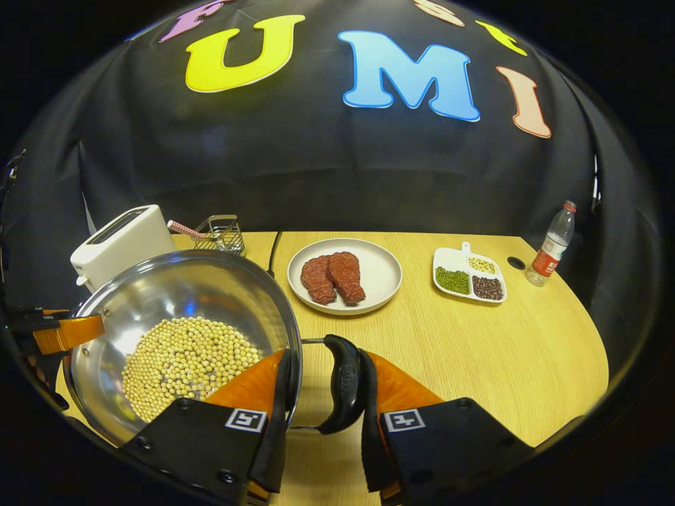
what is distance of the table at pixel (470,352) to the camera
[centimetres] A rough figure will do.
About 26 cm.
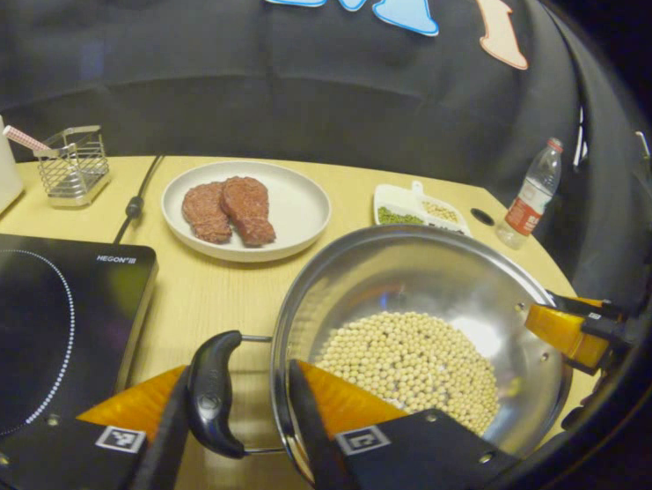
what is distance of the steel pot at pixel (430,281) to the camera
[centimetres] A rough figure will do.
About 27 cm.
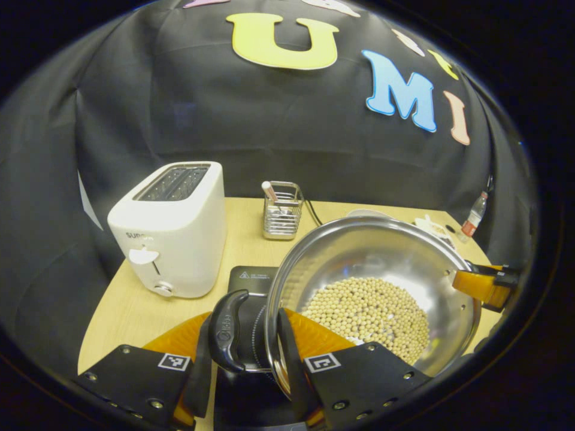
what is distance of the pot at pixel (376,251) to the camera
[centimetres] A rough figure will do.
About 26 cm.
